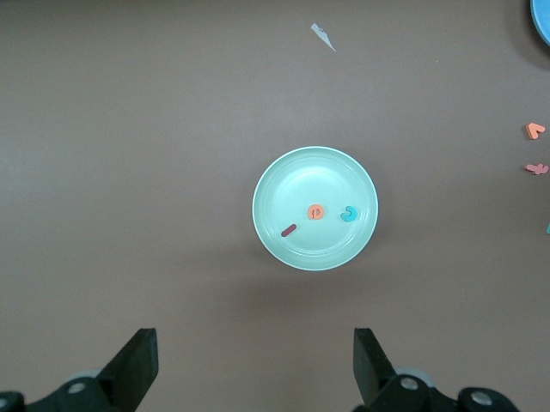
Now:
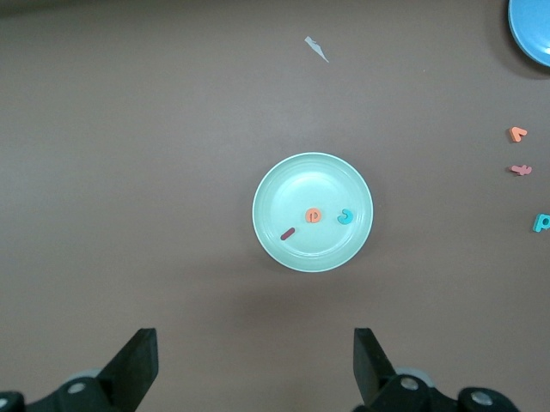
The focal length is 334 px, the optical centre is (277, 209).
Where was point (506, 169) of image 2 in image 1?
[521, 168]
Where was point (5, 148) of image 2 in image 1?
[2, 136]
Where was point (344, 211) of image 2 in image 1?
[347, 208]
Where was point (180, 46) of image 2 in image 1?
[180, 33]
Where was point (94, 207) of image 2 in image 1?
[91, 198]
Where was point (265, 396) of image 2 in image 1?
[263, 393]
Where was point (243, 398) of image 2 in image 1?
[240, 395]
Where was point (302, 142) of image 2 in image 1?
[306, 136]
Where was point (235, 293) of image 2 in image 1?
[234, 289]
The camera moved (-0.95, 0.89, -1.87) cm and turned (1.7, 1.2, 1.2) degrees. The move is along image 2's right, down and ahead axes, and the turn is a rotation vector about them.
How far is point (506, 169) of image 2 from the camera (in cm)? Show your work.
Same point in image 1: (521, 168)
Lens distortion: small
Without the rotation = (521, 168) rotated by (-1.7, -1.2, -1.2) degrees = (509, 174)
Parallax in y = 174 - 169 = 5 px, too small to triangulate
Depth ≈ 56.1 cm
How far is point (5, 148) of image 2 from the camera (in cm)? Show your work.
Same point in image 1: (2, 136)
Lens distortion: small
Without the rotation = (2, 136) rotated by (-1.7, -1.2, -1.2) degrees = (-10, 151)
Parallax in x = -10 - 5 = -15 px
Pixels from centre = -10 - 277 = -287 px
Depth = (focal length · move right - pixels from centre · move ahead) / parallax = (334 · (-0.95) - (-287) · (-1.87)) / (-15) = (-317.3 - 536.69) / (-15) = -853.99 / (-15) = 56.9 cm
